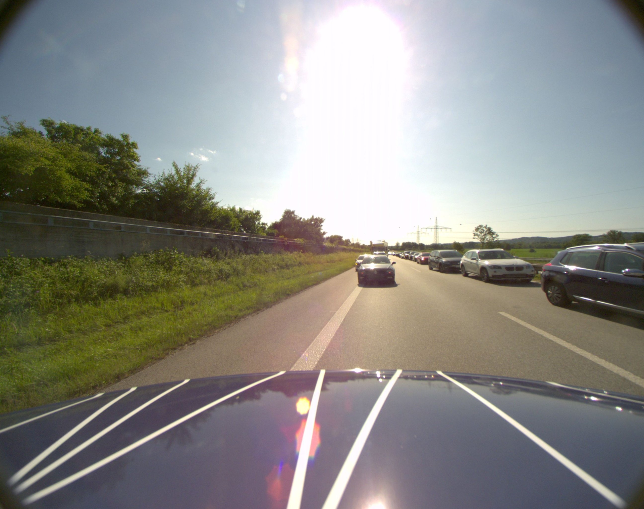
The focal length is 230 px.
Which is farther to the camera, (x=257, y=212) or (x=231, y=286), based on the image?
(x=257, y=212)

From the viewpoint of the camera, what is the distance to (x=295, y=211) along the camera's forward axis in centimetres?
2703

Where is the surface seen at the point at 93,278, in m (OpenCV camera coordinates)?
(-6.07, 0.57, 5.99)

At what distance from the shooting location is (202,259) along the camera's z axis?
36.7 ft

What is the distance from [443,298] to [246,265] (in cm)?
982

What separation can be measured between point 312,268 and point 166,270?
13674 millimetres

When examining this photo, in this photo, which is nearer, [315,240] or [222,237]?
[222,237]

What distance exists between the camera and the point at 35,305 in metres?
4.80

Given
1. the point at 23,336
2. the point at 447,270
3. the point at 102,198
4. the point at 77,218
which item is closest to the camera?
the point at 23,336

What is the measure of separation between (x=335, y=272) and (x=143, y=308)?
47.6 feet

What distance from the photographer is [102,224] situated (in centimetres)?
723

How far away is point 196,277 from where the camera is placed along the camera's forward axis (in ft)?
30.5

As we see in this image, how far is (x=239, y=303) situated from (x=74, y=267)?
4.36 m

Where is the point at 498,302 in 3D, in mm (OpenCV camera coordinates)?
(5541, 1430, 7137)

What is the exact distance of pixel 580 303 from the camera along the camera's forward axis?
16.8 feet

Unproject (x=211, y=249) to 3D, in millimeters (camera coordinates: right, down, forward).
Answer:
(-5843, -366, 11781)

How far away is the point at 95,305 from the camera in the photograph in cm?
571

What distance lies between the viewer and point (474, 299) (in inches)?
294

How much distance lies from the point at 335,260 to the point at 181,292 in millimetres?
26216

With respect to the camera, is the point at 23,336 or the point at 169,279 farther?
the point at 169,279

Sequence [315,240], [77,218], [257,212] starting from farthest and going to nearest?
[315,240] > [257,212] > [77,218]

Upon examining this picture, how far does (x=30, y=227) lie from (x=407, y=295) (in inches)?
442

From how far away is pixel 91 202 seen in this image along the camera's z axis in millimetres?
7814
